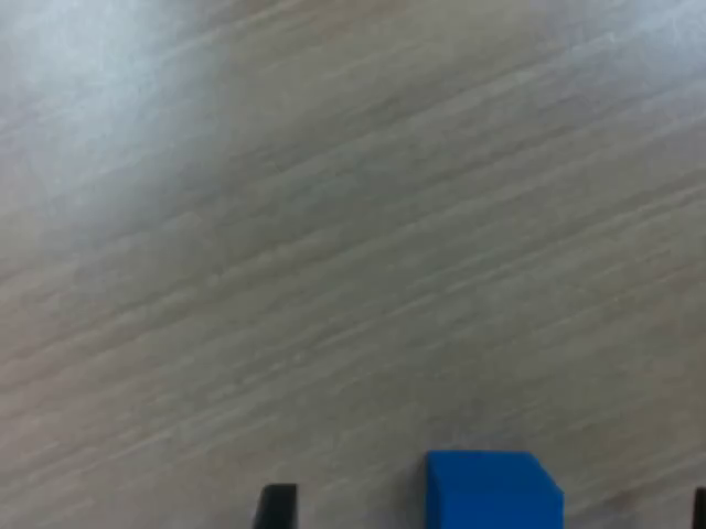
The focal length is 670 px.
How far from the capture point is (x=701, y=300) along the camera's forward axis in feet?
0.54

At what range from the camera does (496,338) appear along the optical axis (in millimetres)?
165

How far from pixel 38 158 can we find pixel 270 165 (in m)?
0.06

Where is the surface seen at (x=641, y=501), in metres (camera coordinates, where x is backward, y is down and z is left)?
(-0.166, 0.058, -0.071)

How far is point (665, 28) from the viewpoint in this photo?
162mm

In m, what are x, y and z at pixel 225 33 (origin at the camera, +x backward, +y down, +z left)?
(-0.162, -0.056, 0.030)

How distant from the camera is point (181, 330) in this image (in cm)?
16.5

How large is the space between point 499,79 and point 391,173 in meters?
0.03

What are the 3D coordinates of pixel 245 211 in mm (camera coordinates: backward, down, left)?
(-164, -14, 26)

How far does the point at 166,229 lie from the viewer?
6.45 inches

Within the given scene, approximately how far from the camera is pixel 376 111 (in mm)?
163

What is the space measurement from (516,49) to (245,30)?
0.213 feet

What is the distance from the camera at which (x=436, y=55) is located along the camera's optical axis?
16.2 centimetres

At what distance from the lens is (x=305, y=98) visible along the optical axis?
16.3 cm

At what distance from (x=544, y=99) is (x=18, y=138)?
0.414 feet

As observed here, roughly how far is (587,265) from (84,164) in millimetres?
124

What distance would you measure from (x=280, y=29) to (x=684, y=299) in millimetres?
117

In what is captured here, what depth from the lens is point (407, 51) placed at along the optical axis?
0.532ft
